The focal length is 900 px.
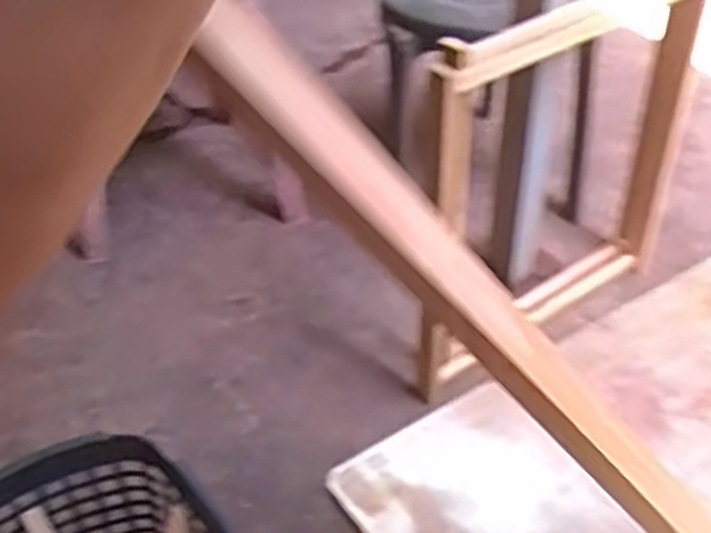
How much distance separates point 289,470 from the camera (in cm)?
142.2

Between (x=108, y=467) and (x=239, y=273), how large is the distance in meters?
0.828

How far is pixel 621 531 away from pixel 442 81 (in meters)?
0.676

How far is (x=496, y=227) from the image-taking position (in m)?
1.783

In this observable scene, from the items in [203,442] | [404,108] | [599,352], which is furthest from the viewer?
[404,108]

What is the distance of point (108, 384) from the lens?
1.624 m

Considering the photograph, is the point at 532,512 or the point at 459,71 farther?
the point at 459,71

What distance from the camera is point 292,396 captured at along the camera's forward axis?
5.305ft

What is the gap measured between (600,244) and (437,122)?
797 millimetres

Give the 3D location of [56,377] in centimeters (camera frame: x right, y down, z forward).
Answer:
(-55.2, 20.5, 163.9)

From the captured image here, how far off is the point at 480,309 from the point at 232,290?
1.340 meters

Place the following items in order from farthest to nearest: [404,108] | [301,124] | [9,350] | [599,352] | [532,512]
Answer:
[404,108]
[9,350]
[599,352]
[532,512]
[301,124]

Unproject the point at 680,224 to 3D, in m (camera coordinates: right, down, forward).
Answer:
(0.703, -0.090, 1.989)

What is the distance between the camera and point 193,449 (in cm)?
141.4

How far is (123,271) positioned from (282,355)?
402mm

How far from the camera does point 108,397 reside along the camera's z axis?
1.558 m

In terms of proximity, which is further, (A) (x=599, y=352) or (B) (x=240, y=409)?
(B) (x=240, y=409)

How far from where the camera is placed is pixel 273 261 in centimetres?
184.2

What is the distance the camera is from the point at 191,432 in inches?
56.65

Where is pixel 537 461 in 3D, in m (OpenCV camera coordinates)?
(0.146, 0.156, 0.730)

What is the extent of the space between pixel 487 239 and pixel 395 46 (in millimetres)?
418

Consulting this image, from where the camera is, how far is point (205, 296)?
5.773 ft
